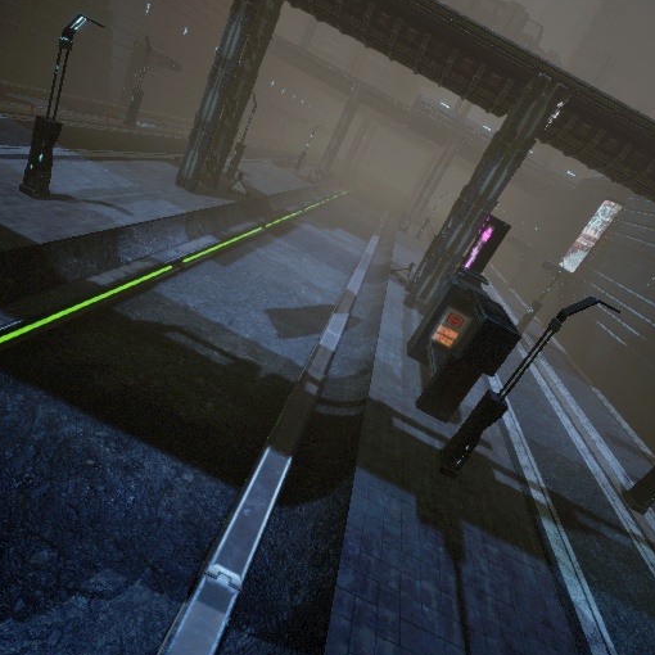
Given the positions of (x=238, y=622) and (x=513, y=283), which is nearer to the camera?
(x=238, y=622)

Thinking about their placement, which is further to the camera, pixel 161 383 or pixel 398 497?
pixel 161 383

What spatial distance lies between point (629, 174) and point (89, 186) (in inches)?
903

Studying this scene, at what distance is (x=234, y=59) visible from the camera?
18.6 metres

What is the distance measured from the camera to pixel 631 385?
22.5m

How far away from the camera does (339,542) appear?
7880 mm

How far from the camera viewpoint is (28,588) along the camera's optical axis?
20.6ft

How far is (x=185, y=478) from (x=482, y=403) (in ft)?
22.8

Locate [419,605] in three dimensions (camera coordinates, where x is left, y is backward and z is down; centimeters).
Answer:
(-161, -735, 479)

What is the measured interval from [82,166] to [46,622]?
17.3 metres

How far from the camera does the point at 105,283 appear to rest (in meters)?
12.0

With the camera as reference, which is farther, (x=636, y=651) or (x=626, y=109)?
(x=626, y=109)

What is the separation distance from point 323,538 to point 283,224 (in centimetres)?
2356

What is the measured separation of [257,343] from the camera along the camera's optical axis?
46.7ft

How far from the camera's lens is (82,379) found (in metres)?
9.74

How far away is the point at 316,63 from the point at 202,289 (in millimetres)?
44470

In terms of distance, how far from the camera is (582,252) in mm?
34228

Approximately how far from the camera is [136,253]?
1515 cm

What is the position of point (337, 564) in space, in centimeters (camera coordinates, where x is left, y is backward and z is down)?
(-19, -746, 412)

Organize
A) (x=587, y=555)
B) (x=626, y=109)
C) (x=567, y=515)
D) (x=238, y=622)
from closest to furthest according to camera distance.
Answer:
(x=238, y=622)
(x=587, y=555)
(x=567, y=515)
(x=626, y=109)

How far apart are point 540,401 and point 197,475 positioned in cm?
1565

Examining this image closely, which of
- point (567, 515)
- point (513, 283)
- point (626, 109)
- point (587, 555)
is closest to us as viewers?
point (587, 555)

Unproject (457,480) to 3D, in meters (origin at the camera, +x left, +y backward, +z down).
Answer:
(-3.42, -10.80, 3.96)
